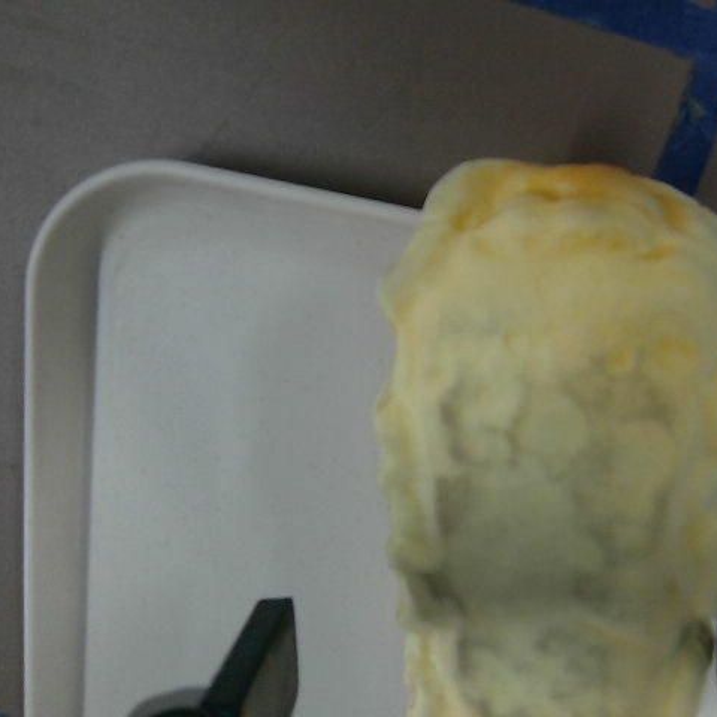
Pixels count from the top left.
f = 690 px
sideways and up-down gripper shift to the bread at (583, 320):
Right by 9 mm, then up by 69 mm
